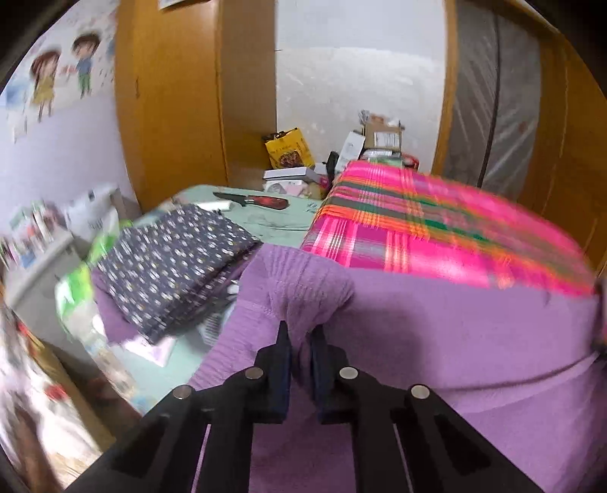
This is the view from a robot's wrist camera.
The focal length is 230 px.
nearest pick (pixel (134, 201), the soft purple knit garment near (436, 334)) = soft purple knit garment near (436, 334)
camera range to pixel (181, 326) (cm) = 29.9
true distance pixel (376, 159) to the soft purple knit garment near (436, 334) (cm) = 106.5
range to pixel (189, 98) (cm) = 68.5
